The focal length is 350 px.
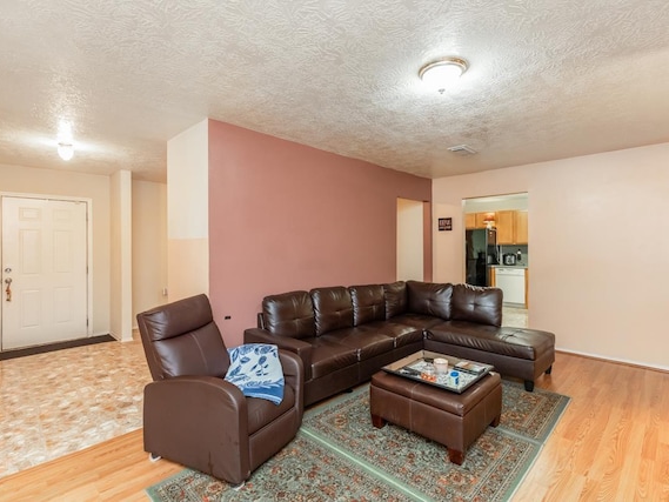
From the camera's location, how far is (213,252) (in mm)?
3207

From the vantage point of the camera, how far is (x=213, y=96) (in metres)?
2.67

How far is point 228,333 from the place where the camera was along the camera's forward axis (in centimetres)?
333

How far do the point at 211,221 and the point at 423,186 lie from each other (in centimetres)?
389

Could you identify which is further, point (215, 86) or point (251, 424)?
point (215, 86)

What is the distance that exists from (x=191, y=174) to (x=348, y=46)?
2121 millimetres

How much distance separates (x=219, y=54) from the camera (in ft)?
6.78

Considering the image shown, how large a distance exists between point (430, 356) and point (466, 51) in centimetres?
235

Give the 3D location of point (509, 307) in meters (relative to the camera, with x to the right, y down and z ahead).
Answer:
(3.73, 1.20, 7.41)

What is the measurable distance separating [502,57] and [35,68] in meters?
2.96

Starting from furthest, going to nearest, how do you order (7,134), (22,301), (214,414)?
(22,301), (7,134), (214,414)

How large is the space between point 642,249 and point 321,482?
441cm

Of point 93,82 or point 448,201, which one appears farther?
point 448,201

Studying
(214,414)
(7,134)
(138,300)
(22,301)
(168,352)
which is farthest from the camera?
(138,300)

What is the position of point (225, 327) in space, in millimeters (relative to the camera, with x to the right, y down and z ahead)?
(-1049, 733, 3298)

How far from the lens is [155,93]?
2589mm

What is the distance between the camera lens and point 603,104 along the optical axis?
2.85 meters

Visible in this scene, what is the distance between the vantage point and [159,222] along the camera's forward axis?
19.8 ft

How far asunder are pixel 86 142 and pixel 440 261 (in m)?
5.24

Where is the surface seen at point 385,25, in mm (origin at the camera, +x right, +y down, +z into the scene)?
(263, -1178, 1806)

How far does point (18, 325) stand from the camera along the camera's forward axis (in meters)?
4.75

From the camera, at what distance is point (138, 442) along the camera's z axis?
2492mm

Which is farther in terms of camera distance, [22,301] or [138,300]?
[138,300]
